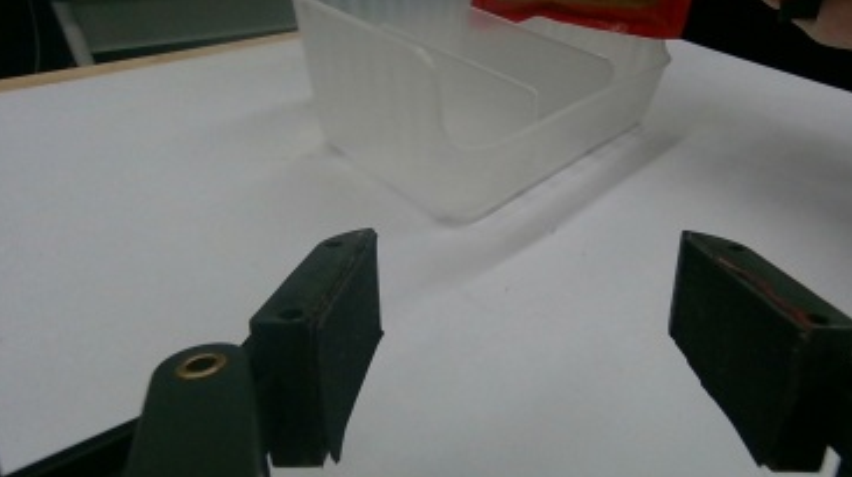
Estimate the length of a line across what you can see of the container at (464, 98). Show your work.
Real size ≈ 18.7 cm
Edges: (299, 22), (592, 148)
Size in the image = sqrt((592 - 299)^2 + (148 - 22)^2) = 319 px
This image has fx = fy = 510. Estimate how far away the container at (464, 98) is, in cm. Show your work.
Depth = focal length * real size / size in the image = 510 * 18.7 / 319 = 29.9 cm
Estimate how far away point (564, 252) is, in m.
0.263
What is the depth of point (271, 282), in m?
0.227
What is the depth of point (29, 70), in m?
1.336
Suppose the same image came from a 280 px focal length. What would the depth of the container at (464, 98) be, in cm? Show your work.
Depth = focal length * real size / size in the image = 280 * 18.7 / 319 = 16.4 cm
